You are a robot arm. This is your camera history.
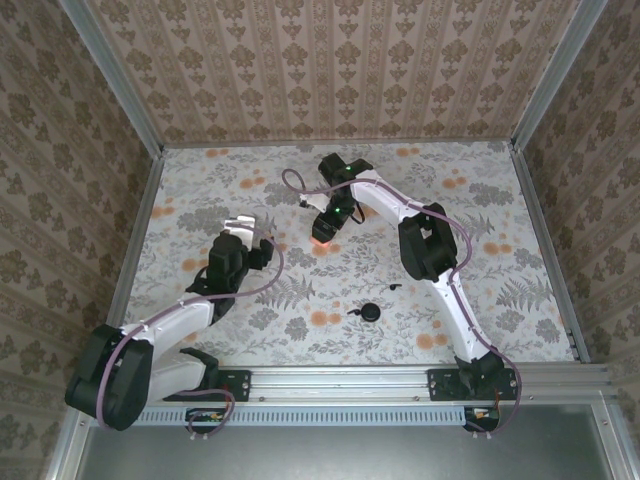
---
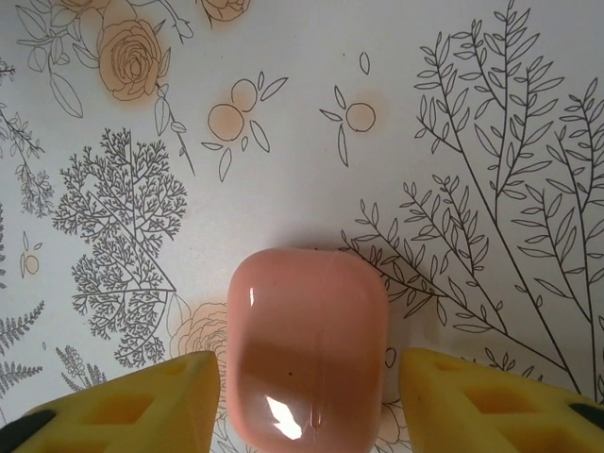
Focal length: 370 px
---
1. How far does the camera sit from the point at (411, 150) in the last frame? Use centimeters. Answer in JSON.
{"answer_cm": 10.0}
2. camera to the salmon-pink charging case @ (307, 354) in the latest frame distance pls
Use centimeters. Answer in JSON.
{"answer_cm": 9.0}
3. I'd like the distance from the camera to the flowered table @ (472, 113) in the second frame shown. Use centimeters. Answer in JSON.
{"answer_cm": 9.5}
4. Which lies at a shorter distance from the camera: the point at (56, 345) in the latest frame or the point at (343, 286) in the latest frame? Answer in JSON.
{"answer": "point at (343, 286) in the latest frame"}
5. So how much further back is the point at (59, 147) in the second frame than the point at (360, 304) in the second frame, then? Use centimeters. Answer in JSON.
{"answer_cm": 4.8}
